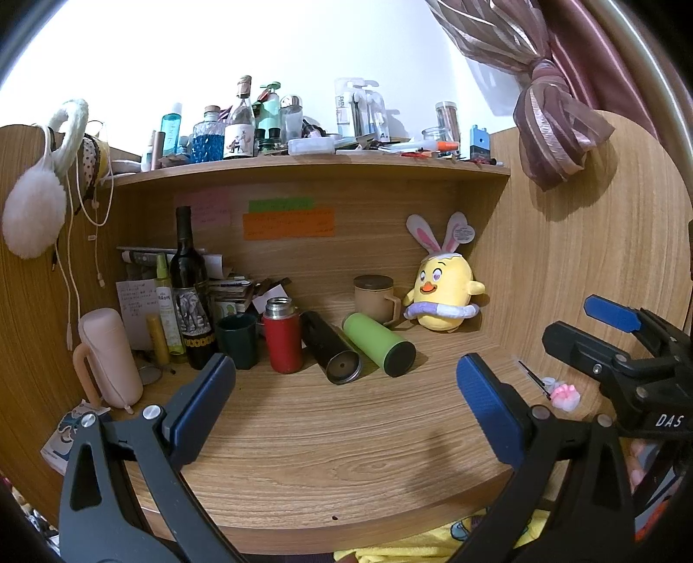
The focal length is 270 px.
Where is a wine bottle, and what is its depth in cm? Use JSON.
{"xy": [189, 272], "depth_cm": 39.4}
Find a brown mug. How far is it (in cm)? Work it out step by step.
Position in the image: (374, 292)
Opposite edges: (354, 301), (398, 298)
Size in pixels = √((398 - 354)² + (301 - 298)²) = 44 px
Physical size ≈ 9.9 cm
Depth = focal length × physical size / size in pixels = 270 × 9.9 / 44 = 60.8 cm
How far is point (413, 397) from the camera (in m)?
0.374
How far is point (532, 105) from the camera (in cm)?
23.0
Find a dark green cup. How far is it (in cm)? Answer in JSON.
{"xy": [237, 331], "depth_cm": 41.5}
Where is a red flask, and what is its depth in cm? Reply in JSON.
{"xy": [282, 327], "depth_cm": 41.9}
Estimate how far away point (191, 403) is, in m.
0.073
